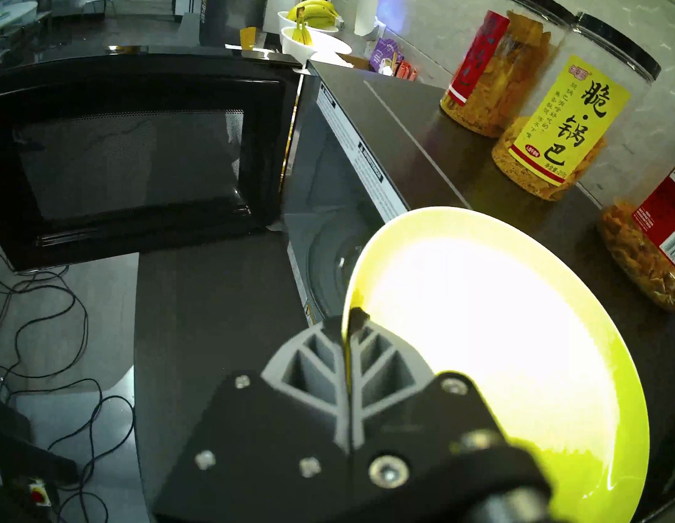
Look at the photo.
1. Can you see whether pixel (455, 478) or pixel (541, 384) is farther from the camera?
pixel (541, 384)
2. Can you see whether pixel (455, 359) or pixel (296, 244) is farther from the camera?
pixel (296, 244)
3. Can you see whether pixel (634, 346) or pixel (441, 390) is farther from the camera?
pixel (634, 346)
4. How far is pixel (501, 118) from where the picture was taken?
around 338 mm
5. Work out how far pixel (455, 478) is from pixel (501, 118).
around 402 mm
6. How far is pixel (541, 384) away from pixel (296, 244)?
around 402 mm
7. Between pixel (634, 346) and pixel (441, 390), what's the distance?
around 238 mm
